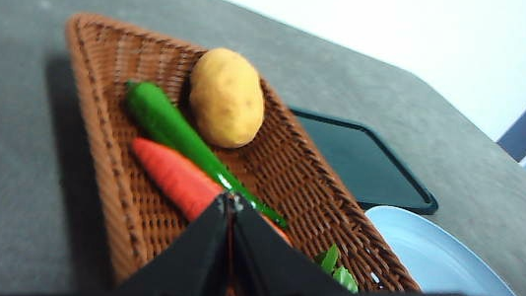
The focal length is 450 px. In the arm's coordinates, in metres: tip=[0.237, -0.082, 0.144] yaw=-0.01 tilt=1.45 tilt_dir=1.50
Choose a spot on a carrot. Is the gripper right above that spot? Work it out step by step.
Carrot: pixel (175, 177)
Where the gripper would land: below the image
Error right in the image ≈ 0.011 m
Error up in the image ≈ 0.137 m
Image right, in the arm's axes = (cos(yaw), sin(yaw)) = (cos(-0.01), sin(-0.01)) = (1.000, -0.010)
Image up, in the arm's axes = (-sin(yaw), cos(yaw)) = (0.010, 1.000)
Move = error right × image right + error up × image up = 0.011 × (1.000, -0.010) + 0.137 × (0.010, 1.000) = (0.012, 0.137) m
Target = tip + move = (0.237, -0.082) + (0.012, 0.137) = (0.249, 0.055) m
Length of the move = √(0.012² + 0.137²) = 0.138 m
Lined up (within 0.02 m)? 0.138 ≥ 0.02, so no
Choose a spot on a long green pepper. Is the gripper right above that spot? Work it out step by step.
Long green pepper: pixel (168, 127)
Where the gripper would land: below the image
Error right in the image ≈ -0.002 m
Error up in the image ≈ 0.189 m
Image right, in the arm's axes = (cos(yaw), sin(yaw)) = (cos(-0.01), sin(-0.01)) = (1.000, -0.010)
Image up, in the arm's axes = (-sin(yaw), cos(yaw)) = (0.010, 1.000)
Move = error right × image right + error up × image up = -0.002 × (1.000, -0.010) + 0.189 × (0.010, 1.000) = (0.000, 0.189) m
Target = tip + move = (0.237, -0.082) + (0.000, 0.189) = (0.237, 0.107) m
Length of the move = √(0.000² + 0.189²) = 0.189 m
Lined up (within 0.02 m)? 0.189 ≥ 0.02, so no
